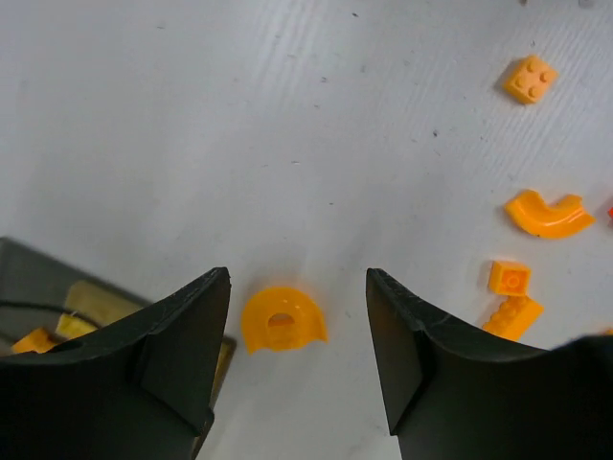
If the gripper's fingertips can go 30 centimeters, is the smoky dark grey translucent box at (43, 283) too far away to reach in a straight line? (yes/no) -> No.
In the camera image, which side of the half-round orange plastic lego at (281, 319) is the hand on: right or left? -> right
